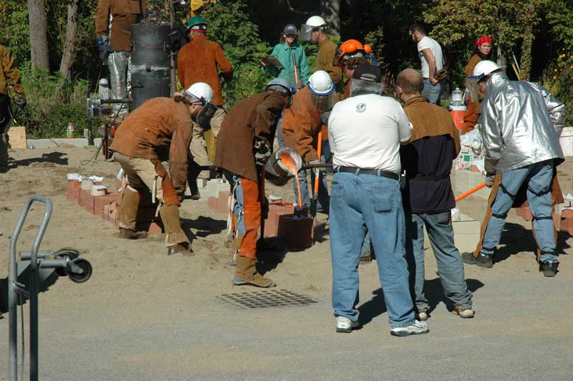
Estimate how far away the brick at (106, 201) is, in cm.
1786.5
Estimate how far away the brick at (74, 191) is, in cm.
1947.5
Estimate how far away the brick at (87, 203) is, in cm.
1848.2
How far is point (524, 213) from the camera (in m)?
19.144
